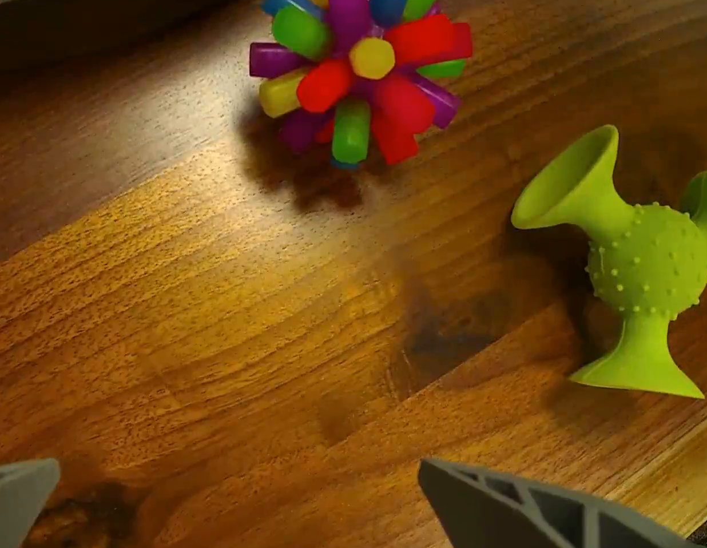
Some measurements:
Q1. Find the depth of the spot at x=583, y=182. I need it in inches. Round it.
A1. about 8 inches

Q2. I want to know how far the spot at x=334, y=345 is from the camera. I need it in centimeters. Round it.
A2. about 22 centimeters

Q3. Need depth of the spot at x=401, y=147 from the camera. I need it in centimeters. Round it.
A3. about 19 centimeters

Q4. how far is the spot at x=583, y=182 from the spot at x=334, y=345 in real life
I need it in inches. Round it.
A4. about 4 inches

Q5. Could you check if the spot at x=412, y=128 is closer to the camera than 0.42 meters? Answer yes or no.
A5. yes

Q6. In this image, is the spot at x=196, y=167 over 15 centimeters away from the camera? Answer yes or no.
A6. yes

